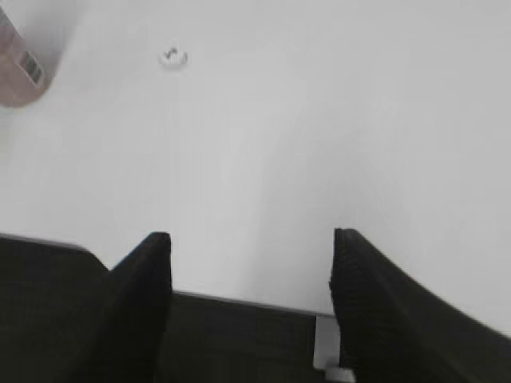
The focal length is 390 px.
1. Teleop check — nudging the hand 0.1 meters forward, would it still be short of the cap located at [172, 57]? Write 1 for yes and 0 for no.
1
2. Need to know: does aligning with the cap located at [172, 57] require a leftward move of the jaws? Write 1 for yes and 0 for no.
1
